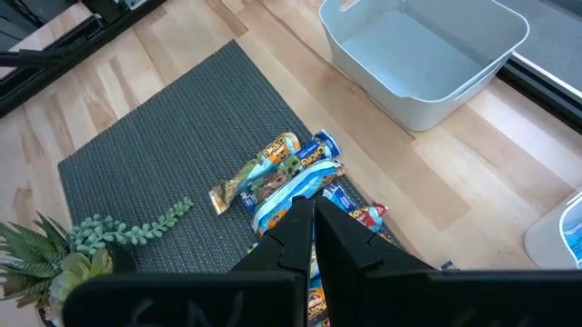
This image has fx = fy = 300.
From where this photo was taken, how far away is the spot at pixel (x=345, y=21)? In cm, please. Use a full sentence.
The distance between the lens and the spot at pixel (x=345, y=21) is 40 cm.
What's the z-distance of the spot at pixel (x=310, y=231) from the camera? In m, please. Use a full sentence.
The z-distance from the camera to the spot at pixel (x=310, y=231) is 0.08 m.
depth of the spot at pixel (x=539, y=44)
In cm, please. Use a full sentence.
From the lens, the spot at pixel (x=539, y=44) is about 126 cm away.
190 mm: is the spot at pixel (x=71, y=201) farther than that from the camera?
yes
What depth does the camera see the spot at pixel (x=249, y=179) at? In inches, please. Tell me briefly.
The depth of the spot at pixel (x=249, y=179) is 14 in.
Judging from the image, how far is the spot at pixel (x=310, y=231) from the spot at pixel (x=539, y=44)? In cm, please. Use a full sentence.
A straight line from the spot at pixel (x=310, y=231) to the spot at pixel (x=539, y=44) would be 168 cm long.
